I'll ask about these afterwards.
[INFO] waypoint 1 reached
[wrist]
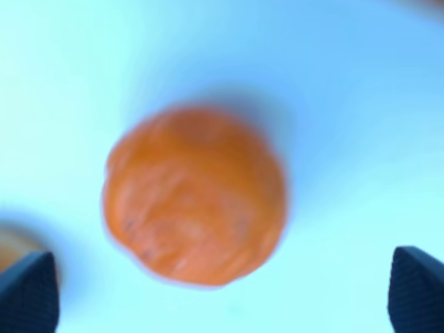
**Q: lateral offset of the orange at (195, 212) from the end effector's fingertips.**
0.007 m left

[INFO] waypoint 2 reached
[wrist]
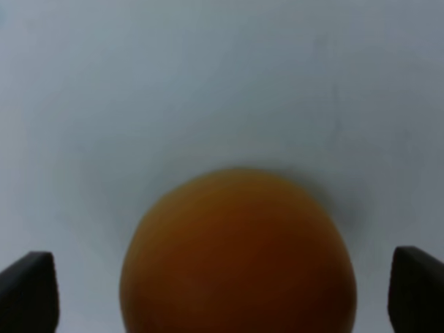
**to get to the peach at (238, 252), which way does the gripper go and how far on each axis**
0.005 m right; 0.002 m up; 0.005 m forward

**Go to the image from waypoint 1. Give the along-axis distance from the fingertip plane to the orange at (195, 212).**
Around 0.057 m

